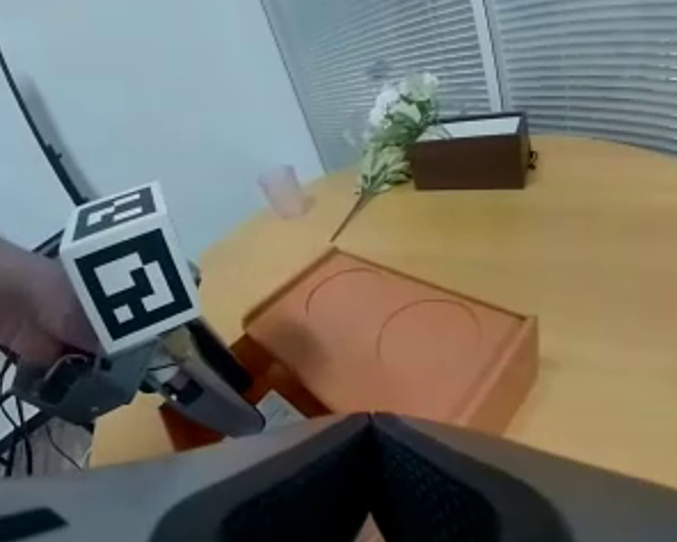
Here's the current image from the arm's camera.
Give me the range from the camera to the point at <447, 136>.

I'd estimate 58 centimeters.

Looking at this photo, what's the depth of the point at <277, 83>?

The camera is 156 centimeters from the point at <277, 83>.

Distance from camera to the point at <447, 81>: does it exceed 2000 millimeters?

nope

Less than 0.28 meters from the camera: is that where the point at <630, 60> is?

nope

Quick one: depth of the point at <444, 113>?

About 92 centimeters.

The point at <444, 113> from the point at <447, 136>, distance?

Roughly 42 centimeters in a straight line.

